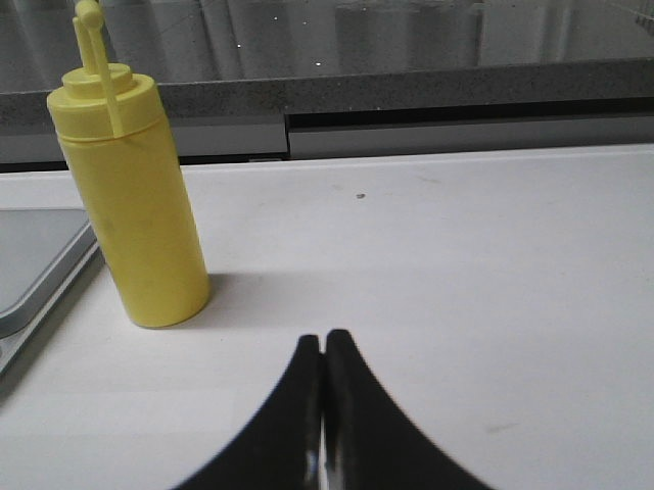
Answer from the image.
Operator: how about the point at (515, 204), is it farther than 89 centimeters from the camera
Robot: No
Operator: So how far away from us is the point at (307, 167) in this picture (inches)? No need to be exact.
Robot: 22 inches
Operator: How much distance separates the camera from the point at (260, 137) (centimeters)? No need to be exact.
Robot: 58 centimeters
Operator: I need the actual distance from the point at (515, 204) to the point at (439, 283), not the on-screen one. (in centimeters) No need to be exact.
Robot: 14 centimeters
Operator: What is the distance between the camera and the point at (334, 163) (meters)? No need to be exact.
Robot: 0.57 meters
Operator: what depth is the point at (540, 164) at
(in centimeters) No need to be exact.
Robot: 53 centimeters
